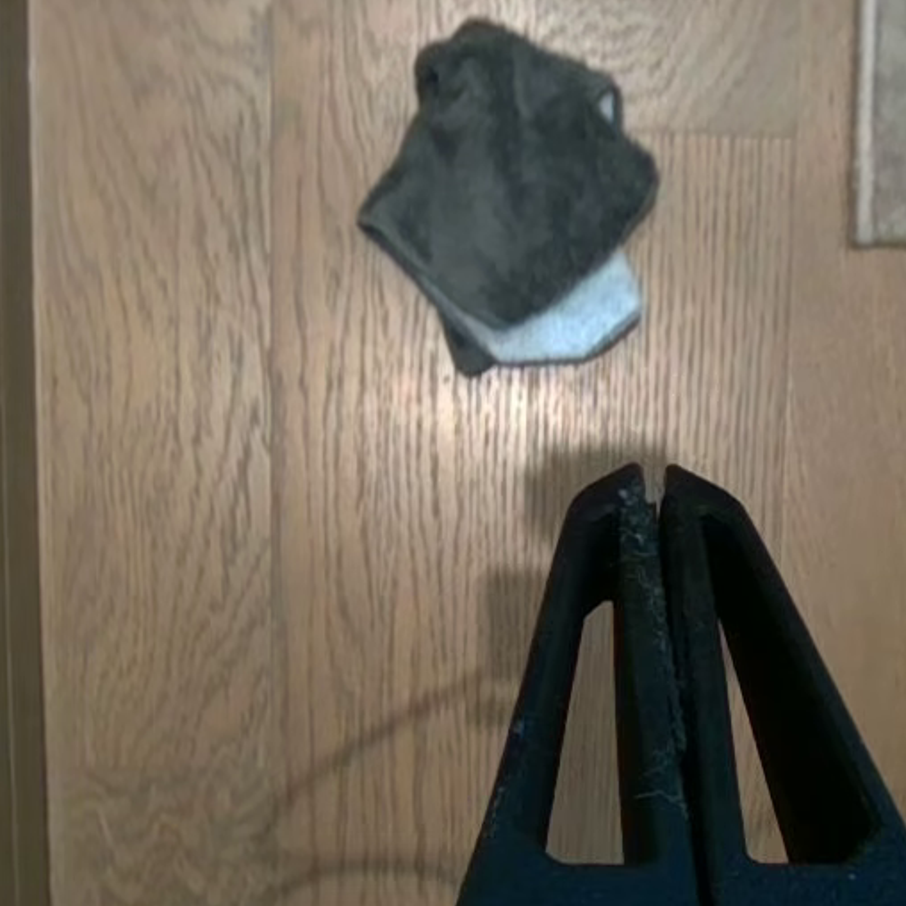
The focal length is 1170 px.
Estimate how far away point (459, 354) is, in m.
0.561
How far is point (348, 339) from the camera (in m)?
0.576
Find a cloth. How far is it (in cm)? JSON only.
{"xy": [512, 186], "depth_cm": 52.0}
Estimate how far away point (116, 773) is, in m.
0.600
